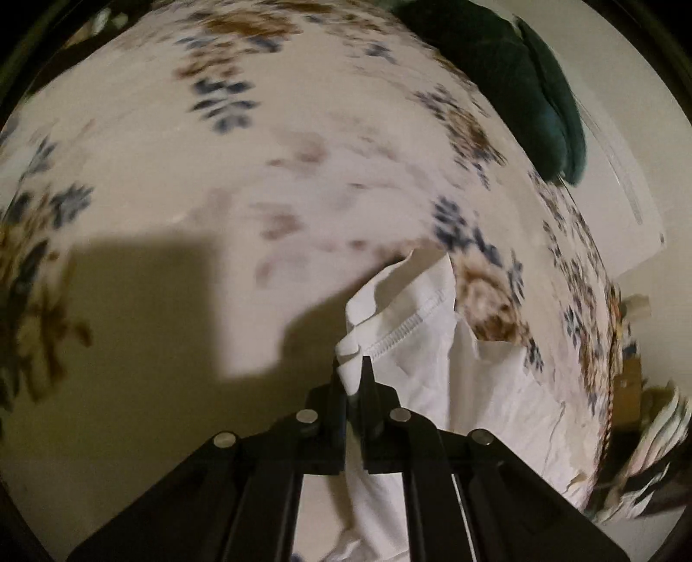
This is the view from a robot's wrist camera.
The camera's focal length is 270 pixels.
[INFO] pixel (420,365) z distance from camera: 148 millimetres
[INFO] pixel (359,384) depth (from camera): 100 millimetres
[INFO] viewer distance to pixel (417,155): 231 millimetres
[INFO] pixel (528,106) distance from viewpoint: 459 millimetres
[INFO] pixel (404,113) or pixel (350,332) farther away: pixel (404,113)
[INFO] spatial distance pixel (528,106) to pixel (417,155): 613 millimetres
